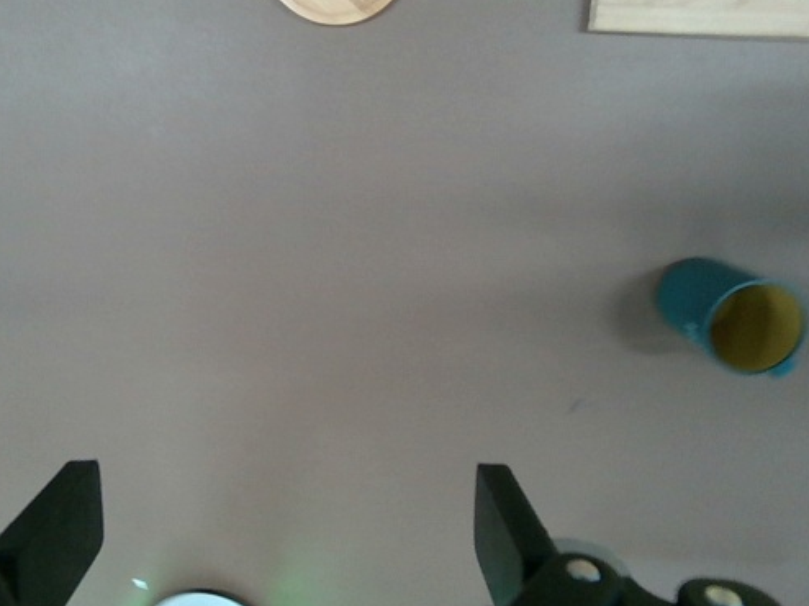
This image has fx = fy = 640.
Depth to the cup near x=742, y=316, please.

Its depth is about 0.580m.

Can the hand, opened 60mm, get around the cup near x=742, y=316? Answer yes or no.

No.

